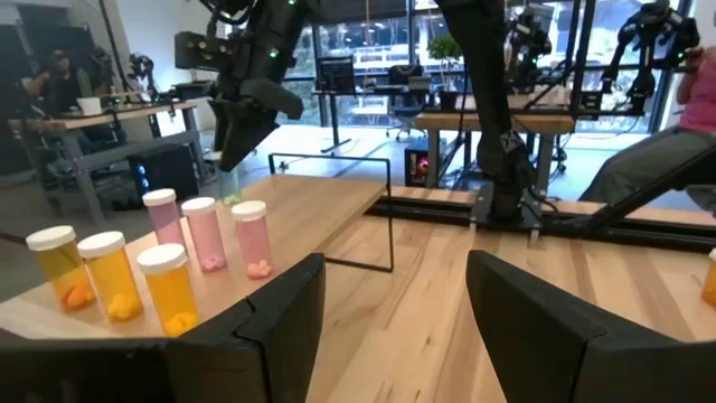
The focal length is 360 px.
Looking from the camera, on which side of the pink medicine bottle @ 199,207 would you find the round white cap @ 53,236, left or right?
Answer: Left.
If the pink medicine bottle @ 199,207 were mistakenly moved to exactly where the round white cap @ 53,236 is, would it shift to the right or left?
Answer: Left.
